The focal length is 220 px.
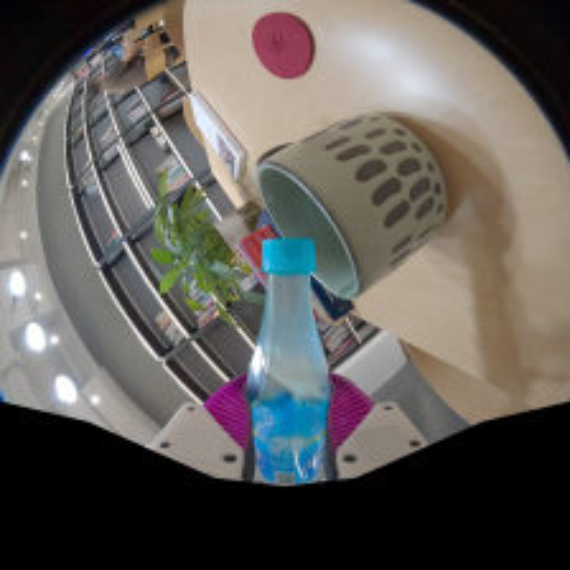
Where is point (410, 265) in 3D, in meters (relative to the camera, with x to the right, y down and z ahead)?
(0.124, -0.018, 0.196)

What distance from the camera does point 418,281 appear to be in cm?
19.7

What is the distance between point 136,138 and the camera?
1570 mm

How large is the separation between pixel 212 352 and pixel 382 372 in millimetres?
1817

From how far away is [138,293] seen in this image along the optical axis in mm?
1873

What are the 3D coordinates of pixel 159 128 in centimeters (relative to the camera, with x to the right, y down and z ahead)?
(-121.5, -149.1, 144.1)

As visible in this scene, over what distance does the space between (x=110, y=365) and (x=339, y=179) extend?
293.8 centimetres

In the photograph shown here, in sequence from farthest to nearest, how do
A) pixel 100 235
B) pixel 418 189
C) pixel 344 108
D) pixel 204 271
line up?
pixel 100 235, pixel 204 271, pixel 344 108, pixel 418 189

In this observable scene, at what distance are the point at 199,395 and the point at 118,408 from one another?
3.869 ft

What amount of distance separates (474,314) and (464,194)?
0.106 m

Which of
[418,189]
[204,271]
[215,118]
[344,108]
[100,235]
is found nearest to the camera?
[418,189]

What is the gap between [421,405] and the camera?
5.117 feet

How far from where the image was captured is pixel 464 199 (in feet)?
0.312

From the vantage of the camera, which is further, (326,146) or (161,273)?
(161,273)

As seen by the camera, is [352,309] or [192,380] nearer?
[352,309]

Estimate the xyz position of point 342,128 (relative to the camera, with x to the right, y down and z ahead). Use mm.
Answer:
(30, -82, 93)

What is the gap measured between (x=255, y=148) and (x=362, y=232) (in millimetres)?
340

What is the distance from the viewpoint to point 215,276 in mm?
591

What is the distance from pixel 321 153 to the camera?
0.086 m

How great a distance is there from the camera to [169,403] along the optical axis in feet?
6.793

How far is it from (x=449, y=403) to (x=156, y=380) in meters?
2.619

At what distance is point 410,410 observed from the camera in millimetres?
1594

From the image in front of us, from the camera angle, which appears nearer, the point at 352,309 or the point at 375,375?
the point at 352,309
